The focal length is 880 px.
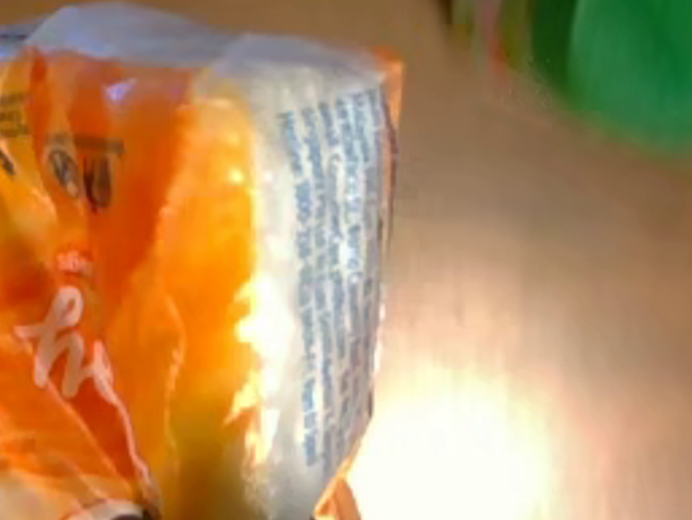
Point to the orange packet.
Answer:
(157, 251)

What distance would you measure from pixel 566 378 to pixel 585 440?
32 millimetres

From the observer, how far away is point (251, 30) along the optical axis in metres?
0.29

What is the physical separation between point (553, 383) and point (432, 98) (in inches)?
5.11

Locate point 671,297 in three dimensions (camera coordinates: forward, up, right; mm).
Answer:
(367, -15, 125)

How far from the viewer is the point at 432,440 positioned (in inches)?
14.26

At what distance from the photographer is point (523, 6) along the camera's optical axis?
0.800ft

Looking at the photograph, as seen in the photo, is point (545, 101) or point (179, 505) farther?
point (545, 101)

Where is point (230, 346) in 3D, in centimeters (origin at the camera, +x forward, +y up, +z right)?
(7.2, -0.7, -1.0)

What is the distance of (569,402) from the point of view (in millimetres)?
372

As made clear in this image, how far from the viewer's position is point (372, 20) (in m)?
0.30

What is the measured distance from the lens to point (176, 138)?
6.9cm

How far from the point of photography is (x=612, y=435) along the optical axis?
1.260 feet

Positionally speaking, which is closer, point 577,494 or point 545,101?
point 545,101

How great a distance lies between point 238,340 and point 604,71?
181 millimetres

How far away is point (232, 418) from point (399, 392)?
11.07 inches

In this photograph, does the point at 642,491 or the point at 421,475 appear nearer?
the point at 421,475

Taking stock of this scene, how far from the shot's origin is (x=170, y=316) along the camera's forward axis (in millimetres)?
72
